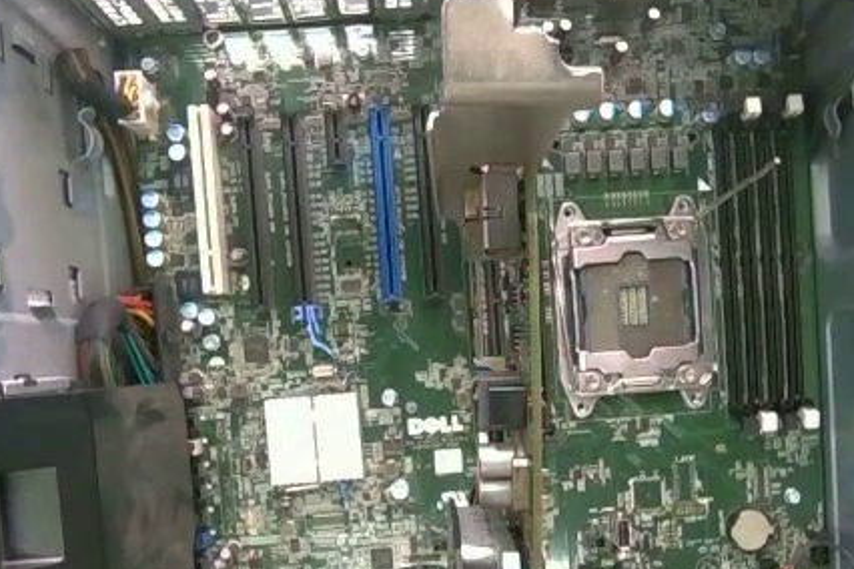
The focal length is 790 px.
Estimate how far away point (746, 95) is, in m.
0.381
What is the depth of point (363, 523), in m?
0.387
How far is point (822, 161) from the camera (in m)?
0.378
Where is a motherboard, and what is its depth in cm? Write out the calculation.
Position in the image: (347, 331)
Edges: (172, 307), (810, 256)
Size in the image = √((810 - 172)² + (307 - 256)²) = 640 px
Actual size ≈ 31.0 cm
Distance = focal length × actual size / size in the image = 790 × 31.0 / 640 = 38.3 cm
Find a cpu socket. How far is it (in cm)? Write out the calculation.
Position in the image: (632, 277)
Edges: (629, 219), (638, 392)
Size in the image = √((638 - 629)² + (392 - 219)²) = 173 px
Actual size ≈ 8.3 cm
Distance = focal length × actual size / size in the image = 790 × 8.3 / 173 = 37.9 cm
